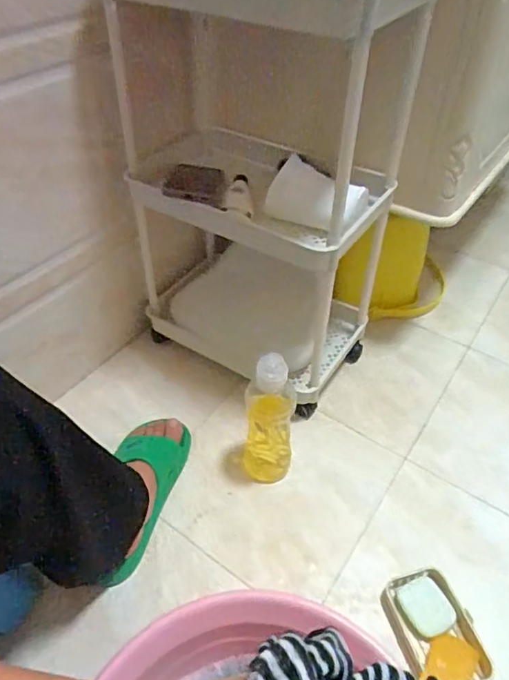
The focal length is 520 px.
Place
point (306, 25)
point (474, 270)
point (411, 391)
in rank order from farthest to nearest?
point (474, 270)
point (411, 391)
point (306, 25)

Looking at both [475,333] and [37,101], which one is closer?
[37,101]

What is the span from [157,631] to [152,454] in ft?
0.86

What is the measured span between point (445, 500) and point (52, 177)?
72.3cm

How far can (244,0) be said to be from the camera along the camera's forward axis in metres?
0.50

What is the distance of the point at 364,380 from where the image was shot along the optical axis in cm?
92.0

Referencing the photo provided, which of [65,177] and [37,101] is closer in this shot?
[37,101]

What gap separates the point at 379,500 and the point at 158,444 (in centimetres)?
33.7

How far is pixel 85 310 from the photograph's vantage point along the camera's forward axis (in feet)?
2.79

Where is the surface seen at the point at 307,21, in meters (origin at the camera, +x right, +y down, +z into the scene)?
(0.053, -0.314, 0.496)

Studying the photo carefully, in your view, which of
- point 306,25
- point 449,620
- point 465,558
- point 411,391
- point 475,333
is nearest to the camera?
point 306,25

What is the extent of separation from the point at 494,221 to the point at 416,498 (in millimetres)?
781

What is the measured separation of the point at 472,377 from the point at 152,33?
75.6 cm

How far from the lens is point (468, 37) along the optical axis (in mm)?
606

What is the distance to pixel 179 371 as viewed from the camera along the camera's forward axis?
3.018 feet

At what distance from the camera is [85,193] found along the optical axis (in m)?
0.73

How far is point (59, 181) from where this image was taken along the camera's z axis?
2.258ft

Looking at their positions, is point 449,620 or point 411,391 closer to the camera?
point 449,620

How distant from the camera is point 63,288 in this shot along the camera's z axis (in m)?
0.79

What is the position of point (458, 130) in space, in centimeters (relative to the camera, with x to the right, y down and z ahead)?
(26.8, -27.5, 67.2)

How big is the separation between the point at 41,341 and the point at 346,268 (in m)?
0.53

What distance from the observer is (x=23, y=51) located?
1.884ft

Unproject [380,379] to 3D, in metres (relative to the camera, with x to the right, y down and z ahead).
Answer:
(0.222, 0.069, 0.920)
